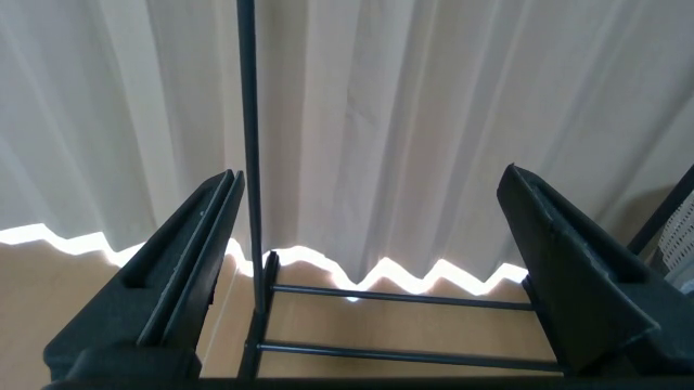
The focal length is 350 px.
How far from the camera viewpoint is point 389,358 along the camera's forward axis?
0.81 meters

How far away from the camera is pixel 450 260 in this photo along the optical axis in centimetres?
97.8

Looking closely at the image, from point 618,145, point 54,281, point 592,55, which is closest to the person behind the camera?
point 592,55

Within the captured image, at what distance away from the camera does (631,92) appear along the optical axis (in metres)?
0.68

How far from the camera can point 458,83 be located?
658mm

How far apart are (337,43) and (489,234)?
58.1 cm

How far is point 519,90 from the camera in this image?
67.4 centimetres

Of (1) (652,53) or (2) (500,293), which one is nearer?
(1) (652,53)

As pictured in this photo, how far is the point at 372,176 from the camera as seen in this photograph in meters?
0.72

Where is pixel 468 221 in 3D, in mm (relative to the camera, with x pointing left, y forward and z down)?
(-317, 883, 72)

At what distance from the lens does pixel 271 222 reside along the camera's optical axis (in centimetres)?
92.5

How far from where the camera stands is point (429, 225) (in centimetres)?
86.2

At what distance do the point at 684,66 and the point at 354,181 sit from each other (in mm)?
638

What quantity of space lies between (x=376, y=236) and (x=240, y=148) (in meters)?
0.39

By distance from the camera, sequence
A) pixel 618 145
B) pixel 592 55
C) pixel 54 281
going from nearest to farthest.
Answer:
pixel 592 55
pixel 618 145
pixel 54 281

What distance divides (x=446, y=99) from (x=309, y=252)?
1.857 feet

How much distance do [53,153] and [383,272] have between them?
0.86 metres

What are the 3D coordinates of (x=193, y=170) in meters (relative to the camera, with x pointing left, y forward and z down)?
(0.340, 0.813, -0.051)

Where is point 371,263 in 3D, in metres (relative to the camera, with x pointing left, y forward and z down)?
(-0.078, 0.944, 0.189)

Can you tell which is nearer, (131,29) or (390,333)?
(131,29)

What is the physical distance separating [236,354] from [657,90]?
1.01 metres

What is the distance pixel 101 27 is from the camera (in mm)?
660

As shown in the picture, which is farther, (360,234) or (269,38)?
(360,234)
